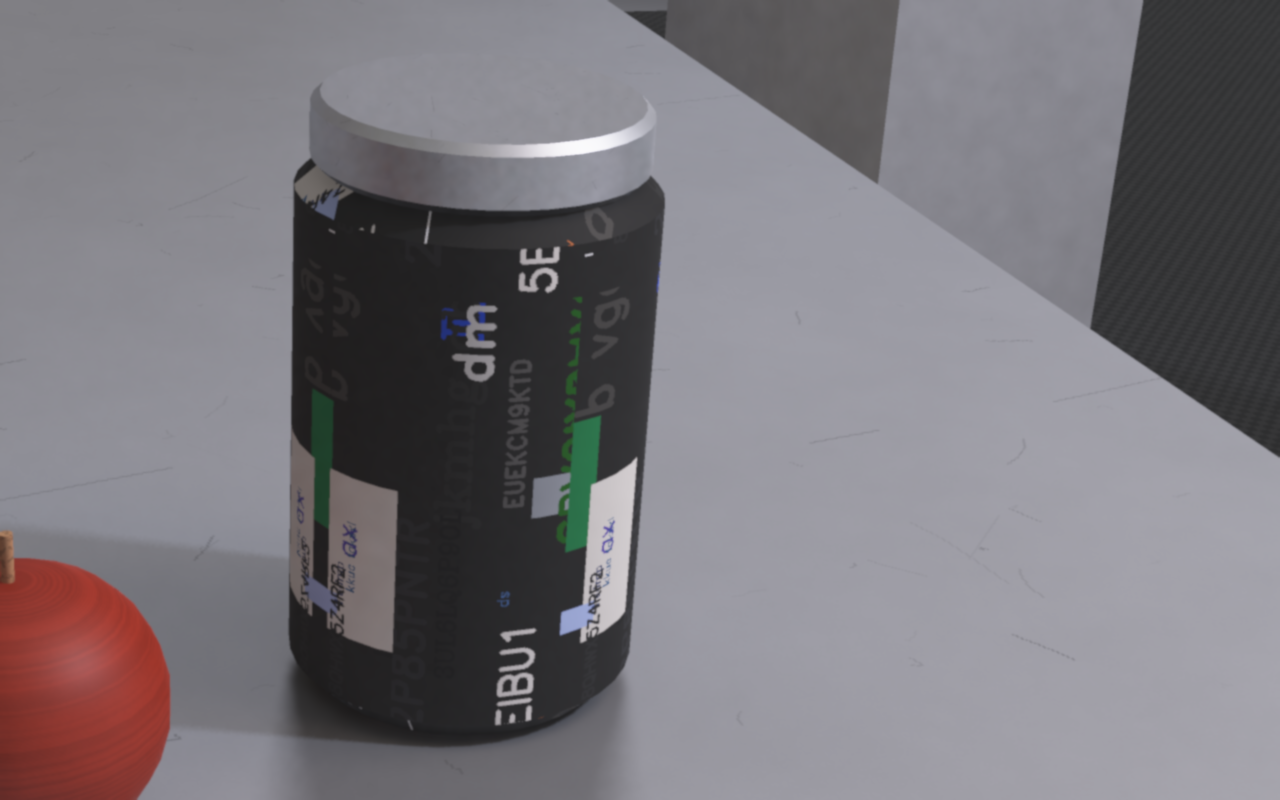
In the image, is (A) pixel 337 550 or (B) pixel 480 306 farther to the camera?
(A) pixel 337 550

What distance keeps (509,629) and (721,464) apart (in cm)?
16.7

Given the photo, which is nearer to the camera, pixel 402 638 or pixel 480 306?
pixel 480 306

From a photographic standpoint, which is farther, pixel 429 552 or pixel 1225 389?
pixel 1225 389

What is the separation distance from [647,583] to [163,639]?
0.399 feet

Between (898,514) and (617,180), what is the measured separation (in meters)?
0.191

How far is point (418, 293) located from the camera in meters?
0.450

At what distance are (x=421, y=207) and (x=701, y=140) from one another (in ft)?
1.618

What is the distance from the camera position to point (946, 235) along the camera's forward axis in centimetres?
84.0

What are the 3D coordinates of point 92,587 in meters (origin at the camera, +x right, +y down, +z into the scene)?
(-0.107, 0.037, 0.437)

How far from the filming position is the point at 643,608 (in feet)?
1.823

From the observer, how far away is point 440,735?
19.50 inches

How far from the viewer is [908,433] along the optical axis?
26.26 inches

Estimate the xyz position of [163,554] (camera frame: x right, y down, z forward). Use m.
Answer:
(-0.120, 0.039, 0.564)

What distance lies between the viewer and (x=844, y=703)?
520 mm

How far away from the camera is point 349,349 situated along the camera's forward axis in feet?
1.516

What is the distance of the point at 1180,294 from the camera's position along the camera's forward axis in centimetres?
355.8
